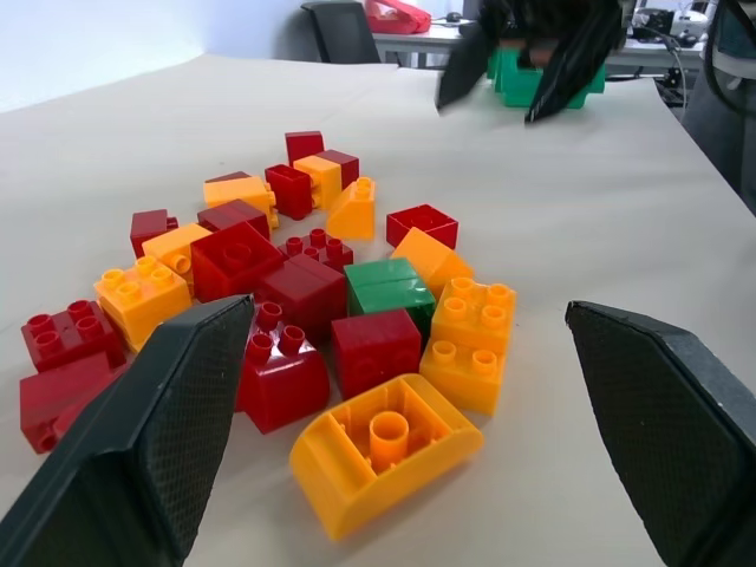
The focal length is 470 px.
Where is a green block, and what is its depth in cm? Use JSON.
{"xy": [390, 287], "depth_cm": 21.1}
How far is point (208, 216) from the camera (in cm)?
26.2
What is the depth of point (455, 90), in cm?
28.2
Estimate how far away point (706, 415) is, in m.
0.063
